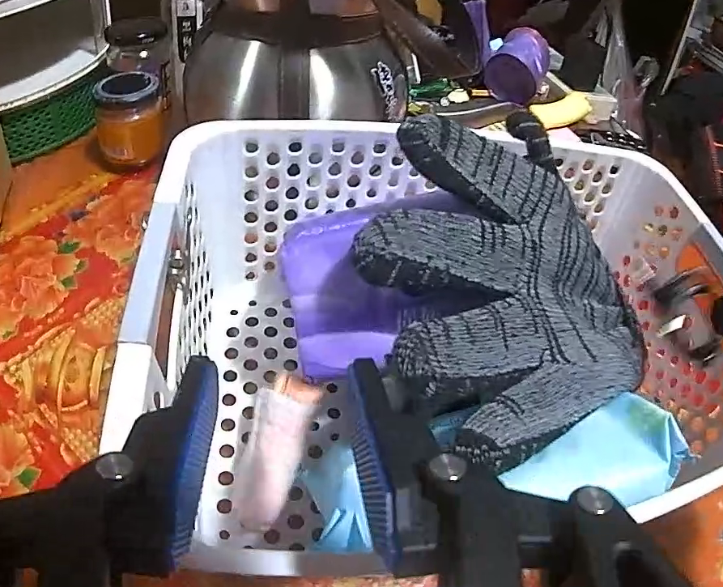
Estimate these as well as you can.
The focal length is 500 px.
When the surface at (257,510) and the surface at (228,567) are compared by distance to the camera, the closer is the surface at (228,567).
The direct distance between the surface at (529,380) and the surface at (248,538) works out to 0.151 meters.
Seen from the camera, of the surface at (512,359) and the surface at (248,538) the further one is the surface at (248,538).
